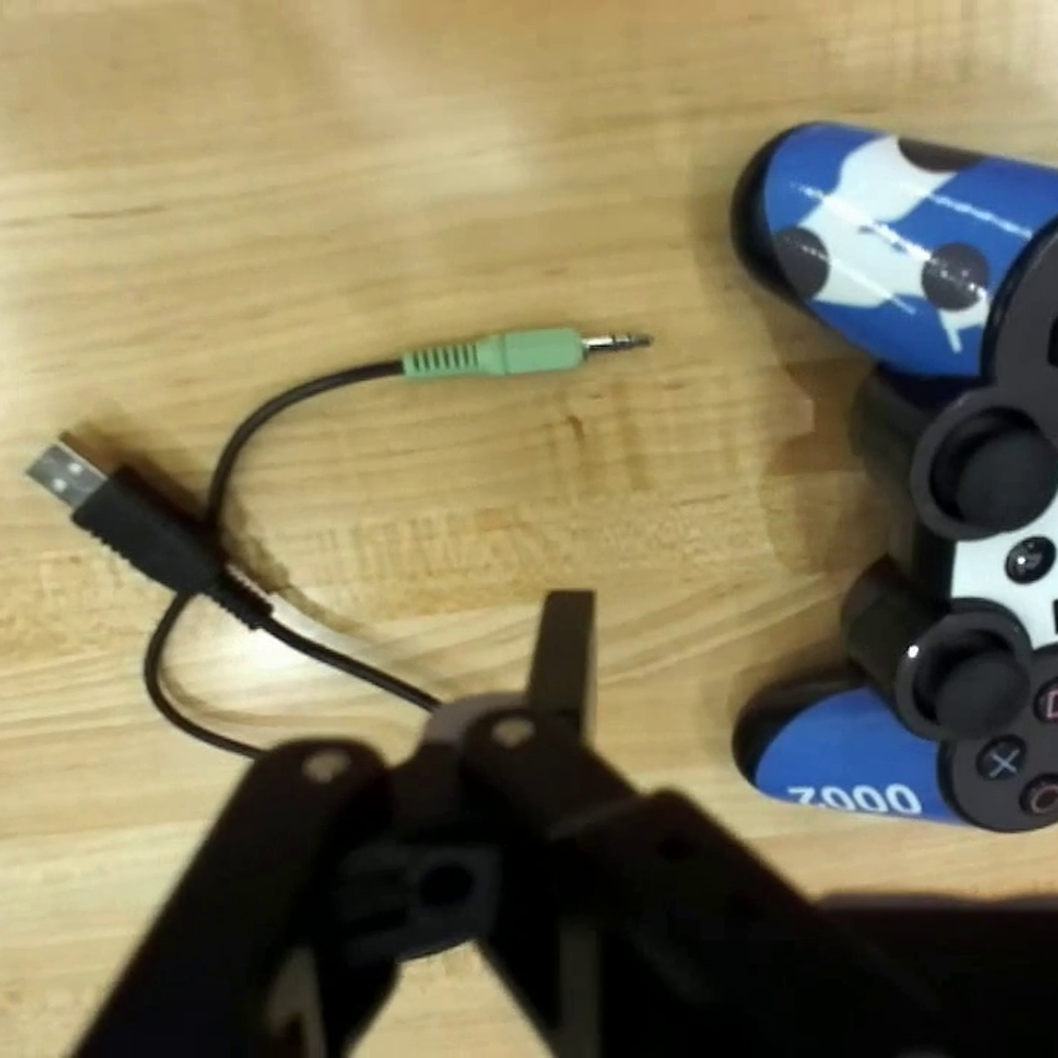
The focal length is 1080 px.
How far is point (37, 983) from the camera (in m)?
0.299
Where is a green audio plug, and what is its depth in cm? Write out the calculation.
Position in the image: (515, 351)
Endpoints: (399, 363), (648, 341)
Size in pixels = sqrt((648 - 399)^2 + (363 - 341)^2) = 250 px
Real size ≈ 5.1 cm
Distance = focal length * real size / size in pixels = 1080 * 5.1 / 250 = 22.0 cm
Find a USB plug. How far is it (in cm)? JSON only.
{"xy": [140, 529], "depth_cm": 22.6}
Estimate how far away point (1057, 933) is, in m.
0.091
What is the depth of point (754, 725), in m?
0.259
